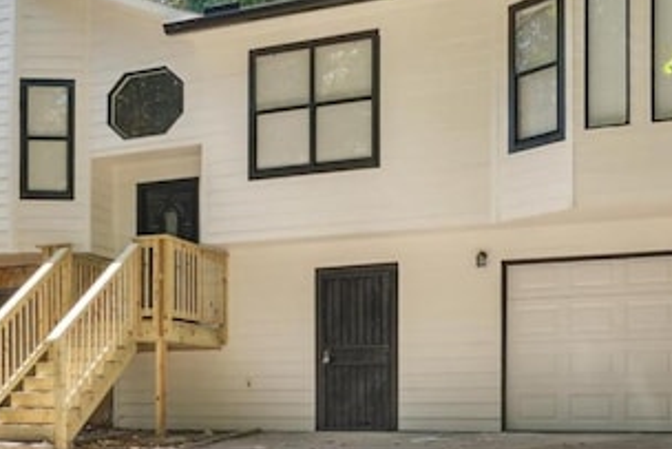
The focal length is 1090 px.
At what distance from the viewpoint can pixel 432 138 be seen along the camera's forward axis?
1312cm

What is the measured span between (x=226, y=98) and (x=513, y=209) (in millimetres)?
4211

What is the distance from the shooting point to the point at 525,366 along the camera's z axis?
13.3m

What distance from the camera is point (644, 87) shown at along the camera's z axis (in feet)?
37.7

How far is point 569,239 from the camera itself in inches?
515

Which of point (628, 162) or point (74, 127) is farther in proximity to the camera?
point (74, 127)

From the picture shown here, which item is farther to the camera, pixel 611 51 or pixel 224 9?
pixel 224 9

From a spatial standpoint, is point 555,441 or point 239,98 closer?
point 555,441

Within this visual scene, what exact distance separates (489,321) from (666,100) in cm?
355

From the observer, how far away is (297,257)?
47.2 feet

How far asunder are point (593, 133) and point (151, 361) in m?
6.96

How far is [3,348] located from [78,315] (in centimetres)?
120

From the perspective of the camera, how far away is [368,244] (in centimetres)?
1404

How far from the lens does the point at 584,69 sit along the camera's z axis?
11.8m

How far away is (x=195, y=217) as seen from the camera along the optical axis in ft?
49.6

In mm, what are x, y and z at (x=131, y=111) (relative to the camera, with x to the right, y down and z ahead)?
(-2828, -1559, 14885)

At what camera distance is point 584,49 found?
11.8m

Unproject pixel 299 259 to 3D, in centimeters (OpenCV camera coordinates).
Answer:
(-48, 46, 1440)

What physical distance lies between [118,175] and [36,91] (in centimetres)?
165

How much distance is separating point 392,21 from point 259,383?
506cm

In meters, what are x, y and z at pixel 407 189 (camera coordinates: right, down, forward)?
(0.87, -0.43, 13.20)
